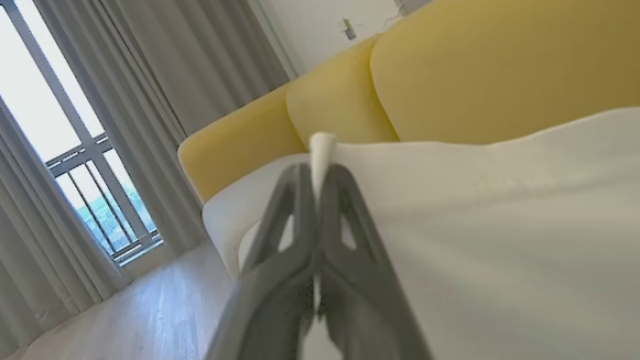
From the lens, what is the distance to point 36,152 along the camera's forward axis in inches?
135.24

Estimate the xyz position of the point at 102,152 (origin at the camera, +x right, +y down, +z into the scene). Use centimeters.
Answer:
(-143.5, -18.5, 353.1)

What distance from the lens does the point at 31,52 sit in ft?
11.190

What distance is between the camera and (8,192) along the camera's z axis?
130.66 inches

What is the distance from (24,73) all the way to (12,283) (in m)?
1.342

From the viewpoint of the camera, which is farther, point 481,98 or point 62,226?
point 62,226

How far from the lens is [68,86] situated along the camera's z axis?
3.474m

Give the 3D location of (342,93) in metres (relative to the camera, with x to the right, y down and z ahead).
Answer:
(0.076, -0.304, 1.850)

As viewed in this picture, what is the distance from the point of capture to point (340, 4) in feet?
7.498

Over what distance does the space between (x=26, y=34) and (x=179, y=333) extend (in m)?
2.410

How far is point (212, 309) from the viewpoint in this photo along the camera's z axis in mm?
2191

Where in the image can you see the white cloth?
[600, 269]

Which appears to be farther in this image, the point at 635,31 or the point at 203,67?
the point at 203,67

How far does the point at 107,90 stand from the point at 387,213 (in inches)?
142.88

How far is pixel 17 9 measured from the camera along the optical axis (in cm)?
337.7

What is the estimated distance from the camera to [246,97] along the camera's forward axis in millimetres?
3626

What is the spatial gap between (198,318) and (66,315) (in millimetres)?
1702
